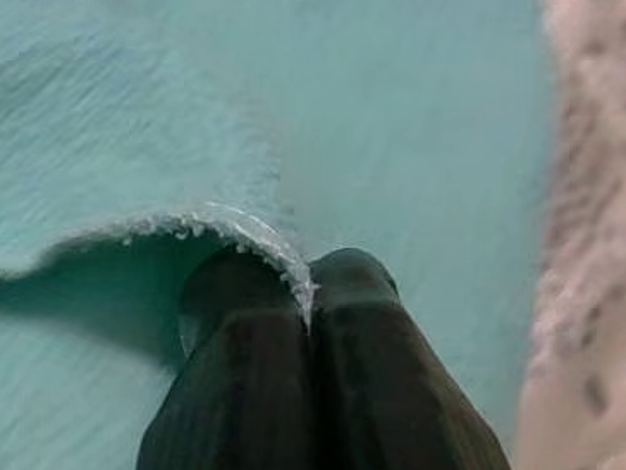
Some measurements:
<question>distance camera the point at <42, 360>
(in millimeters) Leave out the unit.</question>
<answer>91</answer>
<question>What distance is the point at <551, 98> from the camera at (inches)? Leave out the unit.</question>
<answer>8.0</answer>
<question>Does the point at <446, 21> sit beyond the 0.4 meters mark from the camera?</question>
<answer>No.</answer>
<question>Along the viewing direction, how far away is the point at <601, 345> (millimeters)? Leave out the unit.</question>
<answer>170</answer>
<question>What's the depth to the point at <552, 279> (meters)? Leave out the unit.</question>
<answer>0.174</answer>
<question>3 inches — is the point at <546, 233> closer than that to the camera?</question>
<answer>No.</answer>
